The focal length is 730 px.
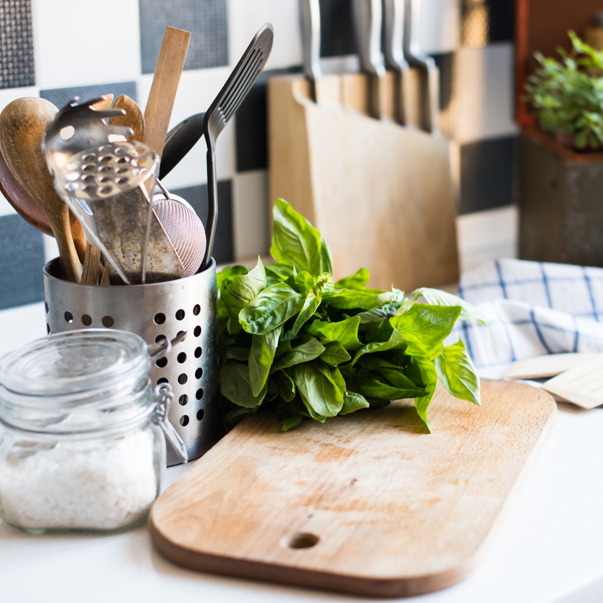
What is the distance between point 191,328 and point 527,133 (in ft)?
3.13

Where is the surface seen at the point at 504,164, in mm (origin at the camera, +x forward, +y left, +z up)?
(1471, -411, 277)

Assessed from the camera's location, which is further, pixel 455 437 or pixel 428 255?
pixel 428 255

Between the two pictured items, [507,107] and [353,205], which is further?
[507,107]

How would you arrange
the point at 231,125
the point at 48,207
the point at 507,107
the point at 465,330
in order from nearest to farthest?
the point at 48,207 < the point at 465,330 < the point at 231,125 < the point at 507,107

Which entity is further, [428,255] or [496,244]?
[496,244]

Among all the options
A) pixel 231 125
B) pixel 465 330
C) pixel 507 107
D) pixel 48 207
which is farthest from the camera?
pixel 507 107

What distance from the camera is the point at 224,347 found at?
666mm

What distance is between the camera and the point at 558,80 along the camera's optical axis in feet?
3.86

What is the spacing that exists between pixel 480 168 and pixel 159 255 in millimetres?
1015

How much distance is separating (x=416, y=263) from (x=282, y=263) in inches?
20.7

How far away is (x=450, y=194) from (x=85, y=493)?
88 centimetres

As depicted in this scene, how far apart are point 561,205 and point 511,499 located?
0.76m

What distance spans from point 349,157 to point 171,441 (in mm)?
643

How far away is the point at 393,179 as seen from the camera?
3.80 feet

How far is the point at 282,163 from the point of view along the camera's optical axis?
1105mm

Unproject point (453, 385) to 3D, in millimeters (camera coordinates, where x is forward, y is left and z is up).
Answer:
(647, -135, -75)

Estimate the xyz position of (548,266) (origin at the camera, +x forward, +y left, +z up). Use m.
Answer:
(1.06, -0.36, 0.05)

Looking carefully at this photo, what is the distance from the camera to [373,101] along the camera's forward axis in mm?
1149

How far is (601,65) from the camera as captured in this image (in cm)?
113

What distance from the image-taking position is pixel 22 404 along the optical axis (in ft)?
1.61

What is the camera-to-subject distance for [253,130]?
44.3 inches

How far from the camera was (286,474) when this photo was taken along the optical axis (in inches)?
22.1
